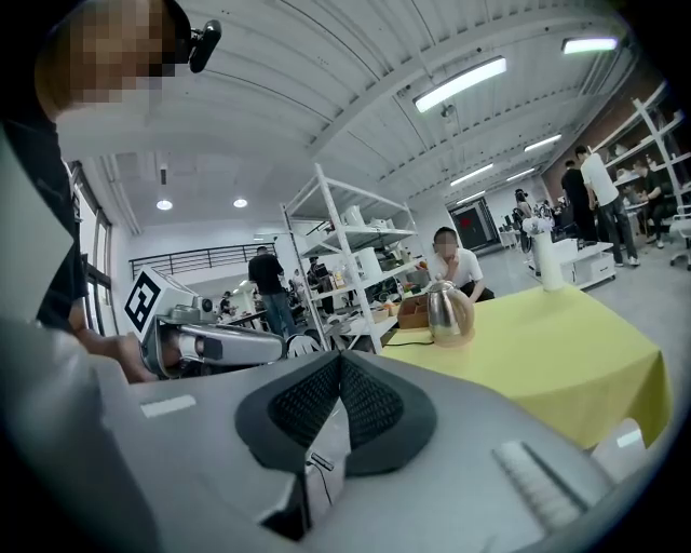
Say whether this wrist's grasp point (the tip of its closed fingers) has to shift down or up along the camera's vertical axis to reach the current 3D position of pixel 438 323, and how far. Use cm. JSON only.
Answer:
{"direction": "down", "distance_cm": 12.3}

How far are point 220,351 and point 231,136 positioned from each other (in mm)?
2317

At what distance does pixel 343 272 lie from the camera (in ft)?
4.230

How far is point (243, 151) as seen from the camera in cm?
160.9

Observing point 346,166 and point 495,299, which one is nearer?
point 495,299

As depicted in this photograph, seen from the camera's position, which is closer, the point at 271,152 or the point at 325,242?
the point at 325,242

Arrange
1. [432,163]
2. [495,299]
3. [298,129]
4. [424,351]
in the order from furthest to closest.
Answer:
[432,163] > [298,129] > [495,299] > [424,351]

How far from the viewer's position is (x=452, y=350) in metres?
0.434

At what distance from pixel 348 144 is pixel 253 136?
130.2 centimetres

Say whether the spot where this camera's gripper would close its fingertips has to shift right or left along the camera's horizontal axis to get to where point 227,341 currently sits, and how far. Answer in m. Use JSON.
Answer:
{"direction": "left", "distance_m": 0.102}

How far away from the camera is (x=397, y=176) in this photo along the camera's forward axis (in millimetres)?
3074

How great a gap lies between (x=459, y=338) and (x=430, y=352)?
0.349ft

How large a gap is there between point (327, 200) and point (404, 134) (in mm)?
2167

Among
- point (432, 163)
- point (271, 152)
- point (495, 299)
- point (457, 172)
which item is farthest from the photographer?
point (457, 172)

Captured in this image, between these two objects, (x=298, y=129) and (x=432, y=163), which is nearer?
(x=298, y=129)

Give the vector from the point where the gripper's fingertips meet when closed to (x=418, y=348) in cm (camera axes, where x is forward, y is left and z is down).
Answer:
(42.8, -28.2, 22.9)

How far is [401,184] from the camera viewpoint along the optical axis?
12.291 ft

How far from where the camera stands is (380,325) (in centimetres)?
119.0

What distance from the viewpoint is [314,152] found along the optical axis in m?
1.830

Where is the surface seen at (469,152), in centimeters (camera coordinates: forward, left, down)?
(273.2, -292.6, -275.0)

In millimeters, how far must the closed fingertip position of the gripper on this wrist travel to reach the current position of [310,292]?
1402

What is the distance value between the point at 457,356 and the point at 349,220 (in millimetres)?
1363

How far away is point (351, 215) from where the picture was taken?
1.480m

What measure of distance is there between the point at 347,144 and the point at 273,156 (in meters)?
1.059

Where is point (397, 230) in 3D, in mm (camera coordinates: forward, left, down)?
(1892, -663, -492)

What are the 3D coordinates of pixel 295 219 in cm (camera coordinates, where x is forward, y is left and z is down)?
(161.9, 49.4, -53.4)

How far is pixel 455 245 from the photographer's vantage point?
126.7 centimetres
